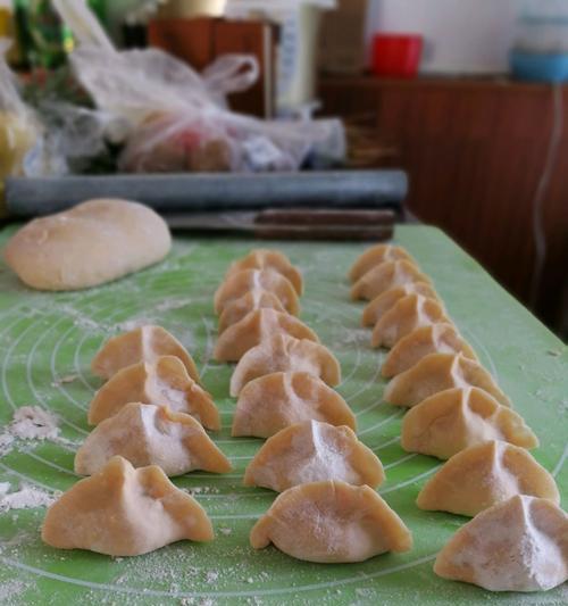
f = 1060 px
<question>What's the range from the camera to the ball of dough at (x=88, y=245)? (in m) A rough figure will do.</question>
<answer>approximately 0.85 metres</answer>
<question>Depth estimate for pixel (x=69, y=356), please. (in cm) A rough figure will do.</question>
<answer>approximately 75 centimetres</answer>
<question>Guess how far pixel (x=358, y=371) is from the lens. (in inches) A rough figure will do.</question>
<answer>approximately 29 inches</answer>
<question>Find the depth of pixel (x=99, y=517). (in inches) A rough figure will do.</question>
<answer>approximately 23 inches</answer>
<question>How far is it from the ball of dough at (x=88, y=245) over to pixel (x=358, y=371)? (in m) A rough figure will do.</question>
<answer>approximately 0.25 metres</answer>
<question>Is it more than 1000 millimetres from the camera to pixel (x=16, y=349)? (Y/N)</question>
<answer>N</answer>
